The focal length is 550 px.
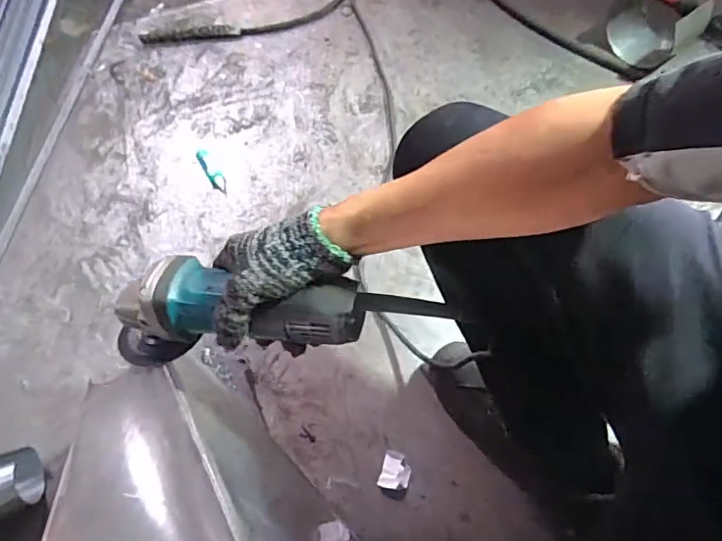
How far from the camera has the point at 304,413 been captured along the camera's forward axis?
2.714ft

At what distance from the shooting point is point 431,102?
1.059 m

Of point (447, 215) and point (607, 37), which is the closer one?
point (447, 215)

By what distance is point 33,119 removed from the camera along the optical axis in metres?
1.095

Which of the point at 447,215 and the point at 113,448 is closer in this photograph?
the point at 447,215

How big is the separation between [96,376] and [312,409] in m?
0.347

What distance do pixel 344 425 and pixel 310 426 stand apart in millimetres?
51

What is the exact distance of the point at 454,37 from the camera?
3.688ft

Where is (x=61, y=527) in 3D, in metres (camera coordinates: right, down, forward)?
(-0.254, 0.218, 0.465)

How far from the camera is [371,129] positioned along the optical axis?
1032mm

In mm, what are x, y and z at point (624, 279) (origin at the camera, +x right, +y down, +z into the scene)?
(226, 8, 471)

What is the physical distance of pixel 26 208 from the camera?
1.001m

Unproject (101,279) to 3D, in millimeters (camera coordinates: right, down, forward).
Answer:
(-441, 16, 933)

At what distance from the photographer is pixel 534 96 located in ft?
3.499

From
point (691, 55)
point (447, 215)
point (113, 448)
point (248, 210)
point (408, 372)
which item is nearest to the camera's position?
point (447, 215)

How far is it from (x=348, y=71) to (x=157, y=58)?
0.403 metres

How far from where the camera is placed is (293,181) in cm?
99.1

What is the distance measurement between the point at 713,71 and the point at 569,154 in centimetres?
9.9

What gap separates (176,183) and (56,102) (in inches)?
14.15

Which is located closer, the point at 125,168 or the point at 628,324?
the point at 628,324

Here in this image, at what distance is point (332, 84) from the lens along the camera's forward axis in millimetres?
1093

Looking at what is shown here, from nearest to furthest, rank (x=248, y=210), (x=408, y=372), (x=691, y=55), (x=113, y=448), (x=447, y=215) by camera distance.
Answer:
(x=447, y=215) → (x=113, y=448) → (x=408, y=372) → (x=248, y=210) → (x=691, y=55)

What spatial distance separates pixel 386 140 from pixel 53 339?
2.183ft
